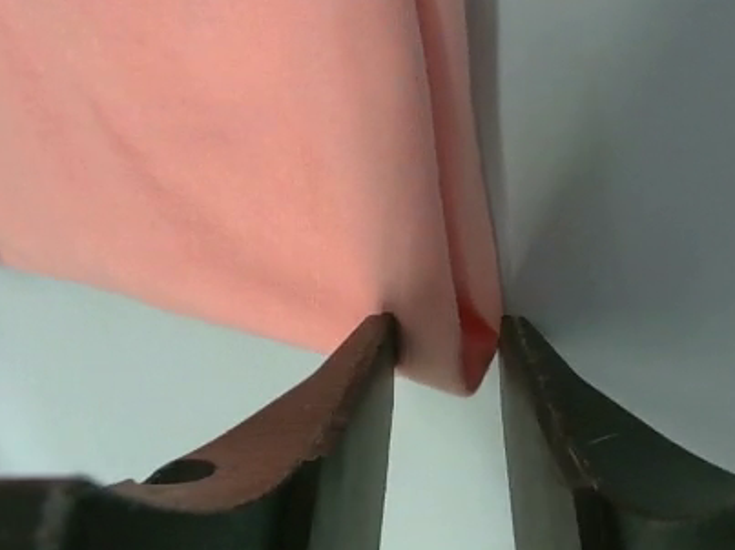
is the camera less than 10 centimetres away from the spot at pixel <73, 337>
Return JSON.

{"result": false}

nearer the camera? the spot at pixel <407, 283> or the spot at pixel <276, 295>
Return JSON.

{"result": "spot at pixel <407, 283>"}

Tell me the distance from the camera to the spot at pixel <469, 397>. In centimetres, please. A rough figure will do. Return JSON.

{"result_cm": 18}

